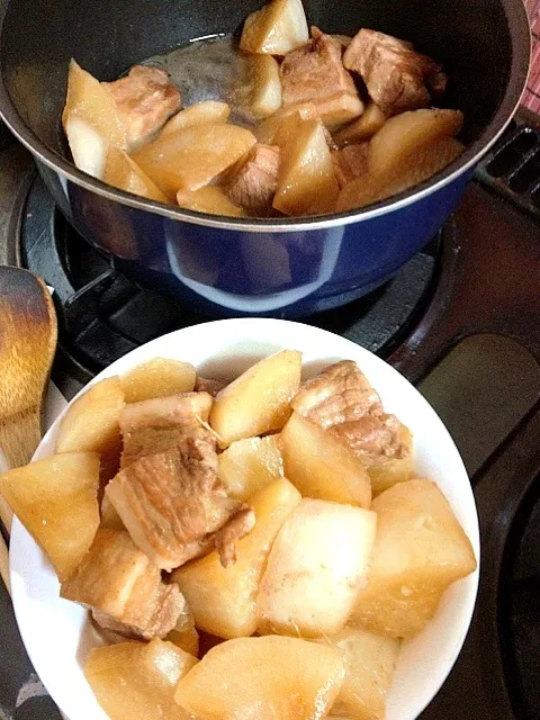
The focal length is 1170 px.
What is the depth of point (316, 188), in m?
0.523
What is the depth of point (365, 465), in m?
0.467
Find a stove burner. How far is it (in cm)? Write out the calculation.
Location: (151, 315)
Edges: (23, 261), (417, 312)
Size in pixels = √((417 − 23)² + (312 − 261)²) = 397 px
Physical size ≈ 19.4 cm
Depth = focal length × physical size / size in pixels = 1170 × 19.4 / 397 = 57.2 cm
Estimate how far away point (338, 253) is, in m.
0.486
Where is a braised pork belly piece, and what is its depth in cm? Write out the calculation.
Location: (179, 503)
Edges: (127, 466), (234, 542)
Size in pixels = √((234 − 127)² + (542 − 466)²) = 131 px
Physical size ≈ 4.9 cm
Depth = focal length × physical size / size in pixels = 1170 × 4.9 / 131 = 43.8 cm
